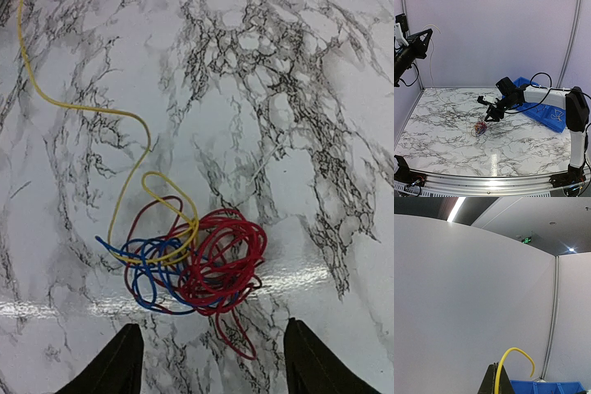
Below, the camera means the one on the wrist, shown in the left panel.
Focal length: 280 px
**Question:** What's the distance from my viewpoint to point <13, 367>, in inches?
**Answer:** ~7 in

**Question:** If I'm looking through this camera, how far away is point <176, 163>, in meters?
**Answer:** ~0.23 m

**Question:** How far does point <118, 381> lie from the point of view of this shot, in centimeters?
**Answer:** ~8 cm

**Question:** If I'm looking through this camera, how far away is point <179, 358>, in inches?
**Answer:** ~7 in

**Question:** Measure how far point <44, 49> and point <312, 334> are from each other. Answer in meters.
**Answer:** ~0.39 m

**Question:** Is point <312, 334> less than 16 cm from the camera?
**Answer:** yep

